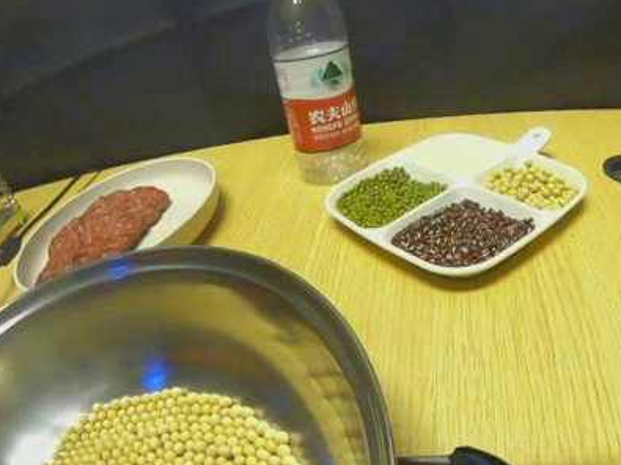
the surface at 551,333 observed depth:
0.231 meters
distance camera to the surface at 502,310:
0.257 meters
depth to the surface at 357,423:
0.146 meters
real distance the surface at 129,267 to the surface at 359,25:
0.369 meters
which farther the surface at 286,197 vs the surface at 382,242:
the surface at 286,197
